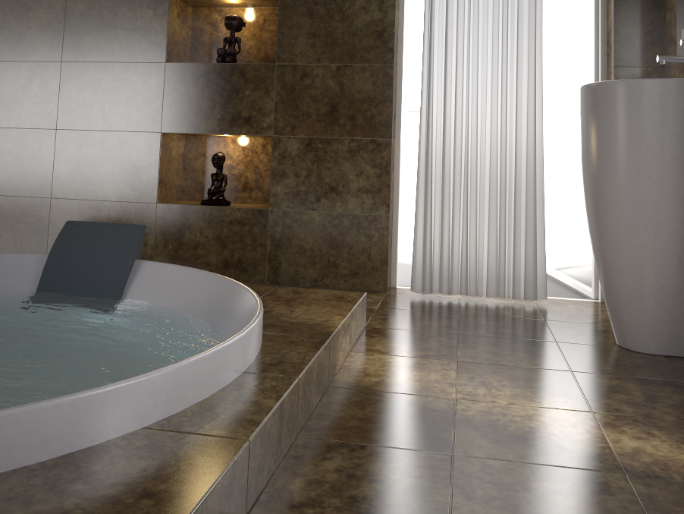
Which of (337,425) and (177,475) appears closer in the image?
(177,475)

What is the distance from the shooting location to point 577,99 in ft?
11.0

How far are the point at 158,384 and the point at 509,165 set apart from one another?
2.11 meters

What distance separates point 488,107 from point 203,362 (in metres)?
2.05

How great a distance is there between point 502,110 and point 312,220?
40.8 inches

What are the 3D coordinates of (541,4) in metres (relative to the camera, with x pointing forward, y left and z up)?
(2.84, -0.92, 1.14)

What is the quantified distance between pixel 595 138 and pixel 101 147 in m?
2.40

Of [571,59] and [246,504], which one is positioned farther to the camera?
[571,59]

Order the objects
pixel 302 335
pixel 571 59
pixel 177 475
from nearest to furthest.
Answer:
pixel 177 475 → pixel 302 335 → pixel 571 59

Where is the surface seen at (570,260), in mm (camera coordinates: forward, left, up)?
(3548, -1208, -11)

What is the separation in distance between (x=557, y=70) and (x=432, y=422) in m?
2.65

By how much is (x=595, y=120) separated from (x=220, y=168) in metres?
1.88

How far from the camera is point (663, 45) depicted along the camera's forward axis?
9.07ft

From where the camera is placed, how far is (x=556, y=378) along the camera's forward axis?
200 centimetres

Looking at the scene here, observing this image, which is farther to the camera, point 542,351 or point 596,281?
point 596,281

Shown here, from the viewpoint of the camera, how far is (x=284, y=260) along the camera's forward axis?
324 centimetres

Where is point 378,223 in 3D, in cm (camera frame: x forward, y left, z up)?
(314, -17, 16)

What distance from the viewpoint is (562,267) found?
369cm

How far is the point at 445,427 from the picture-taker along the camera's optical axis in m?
1.62

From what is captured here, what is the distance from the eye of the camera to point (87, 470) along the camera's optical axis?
108cm

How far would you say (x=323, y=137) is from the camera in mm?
3131

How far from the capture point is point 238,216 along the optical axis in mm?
3260

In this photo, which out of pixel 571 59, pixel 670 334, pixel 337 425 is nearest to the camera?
pixel 337 425
